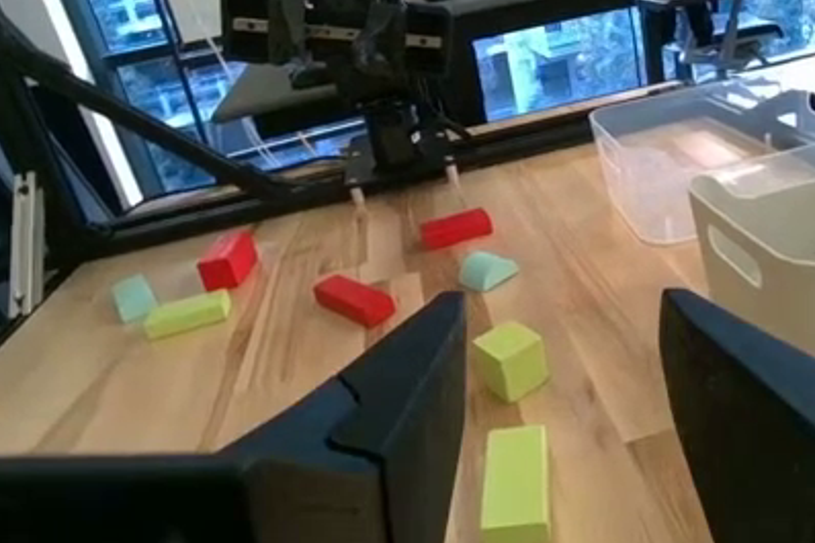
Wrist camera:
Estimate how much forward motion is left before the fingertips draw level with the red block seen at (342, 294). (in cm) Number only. 35.5
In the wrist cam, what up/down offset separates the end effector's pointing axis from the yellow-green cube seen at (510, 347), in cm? down 15.3
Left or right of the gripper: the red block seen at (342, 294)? left
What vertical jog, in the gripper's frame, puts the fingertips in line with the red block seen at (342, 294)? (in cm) down 18.8
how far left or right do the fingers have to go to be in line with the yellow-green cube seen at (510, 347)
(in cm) left 0.9
